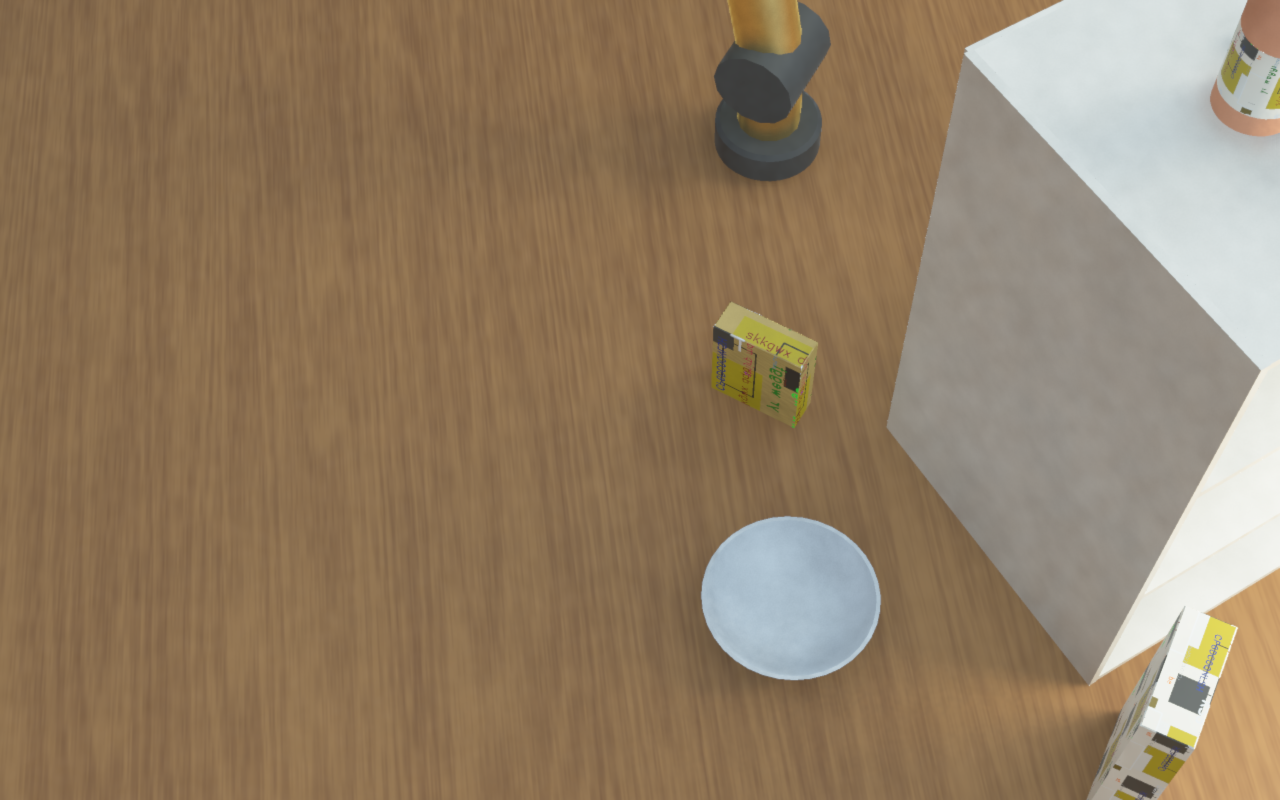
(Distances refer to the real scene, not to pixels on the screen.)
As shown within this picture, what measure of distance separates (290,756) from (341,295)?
0.412 meters

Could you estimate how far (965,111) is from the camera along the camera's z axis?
3.435 ft

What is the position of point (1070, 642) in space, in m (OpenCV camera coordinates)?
(0.319, 0.180, 1.267)

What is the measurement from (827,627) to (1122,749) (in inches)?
10.20

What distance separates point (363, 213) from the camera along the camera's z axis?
1.516m

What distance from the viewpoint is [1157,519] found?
106.8 centimetres

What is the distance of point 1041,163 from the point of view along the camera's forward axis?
3.271 ft

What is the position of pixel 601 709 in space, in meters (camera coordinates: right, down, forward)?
(-0.029, 0.230, 1.271)

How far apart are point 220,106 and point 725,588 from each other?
0.676 metres

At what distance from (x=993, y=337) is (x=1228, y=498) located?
204 mm

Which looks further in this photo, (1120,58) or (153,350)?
(153,350)

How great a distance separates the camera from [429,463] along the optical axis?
138.2 centimetres

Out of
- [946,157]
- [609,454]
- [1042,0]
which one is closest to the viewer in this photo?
[946,157]

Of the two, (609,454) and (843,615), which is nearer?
(843,615)

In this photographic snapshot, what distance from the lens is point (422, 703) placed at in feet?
4.185

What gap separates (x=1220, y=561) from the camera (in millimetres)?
1317

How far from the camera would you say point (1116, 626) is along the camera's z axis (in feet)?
3.895
